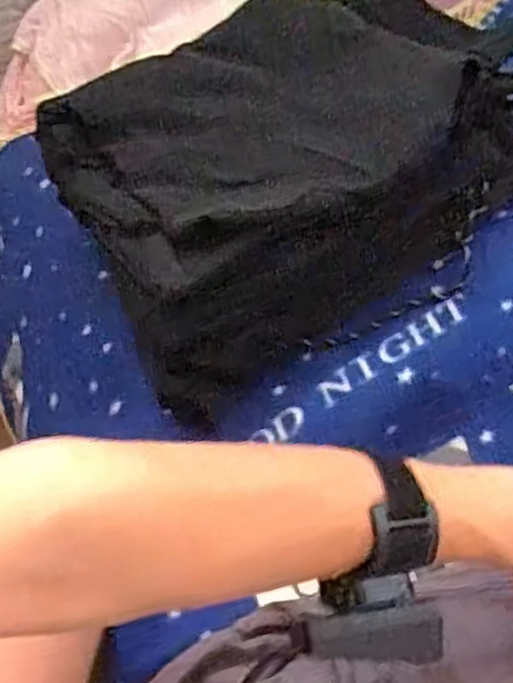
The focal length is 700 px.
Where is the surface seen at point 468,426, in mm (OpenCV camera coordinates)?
(158, 64, 524)

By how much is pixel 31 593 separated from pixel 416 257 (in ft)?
1.24

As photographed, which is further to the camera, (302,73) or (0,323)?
(0,323)

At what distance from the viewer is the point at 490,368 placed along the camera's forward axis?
0.52 meters

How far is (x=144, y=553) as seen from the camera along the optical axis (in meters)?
0.27

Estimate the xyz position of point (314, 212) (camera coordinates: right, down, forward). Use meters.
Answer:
(0.041, -0.092, 0.508)

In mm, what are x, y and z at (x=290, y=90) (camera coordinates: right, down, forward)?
(27, -204, 584)

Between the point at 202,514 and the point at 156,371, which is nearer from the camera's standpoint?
the point at 202,514

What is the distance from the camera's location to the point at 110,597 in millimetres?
270

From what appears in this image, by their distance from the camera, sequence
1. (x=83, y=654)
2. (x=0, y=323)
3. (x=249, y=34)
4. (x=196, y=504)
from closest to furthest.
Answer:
(x=196, y=504)
(x=83, y=654)
(x=249, y=34)
(x=0, y=323)

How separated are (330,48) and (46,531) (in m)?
0.49

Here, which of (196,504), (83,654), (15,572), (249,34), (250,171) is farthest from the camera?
(249,34)

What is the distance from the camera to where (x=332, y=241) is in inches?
20.48

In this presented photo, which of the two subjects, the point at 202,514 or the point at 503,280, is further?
the point at 503,280

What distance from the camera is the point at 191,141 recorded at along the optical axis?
0.56 m

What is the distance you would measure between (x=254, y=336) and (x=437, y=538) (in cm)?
23.5

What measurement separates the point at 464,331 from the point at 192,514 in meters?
0.32

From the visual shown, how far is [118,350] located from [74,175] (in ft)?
0.48

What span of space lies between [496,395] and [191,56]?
372 mm

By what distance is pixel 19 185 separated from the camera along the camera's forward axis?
74.1 cm

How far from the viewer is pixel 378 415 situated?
20.56 inches

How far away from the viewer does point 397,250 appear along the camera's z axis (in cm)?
53.2

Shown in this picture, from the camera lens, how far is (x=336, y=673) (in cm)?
42.1
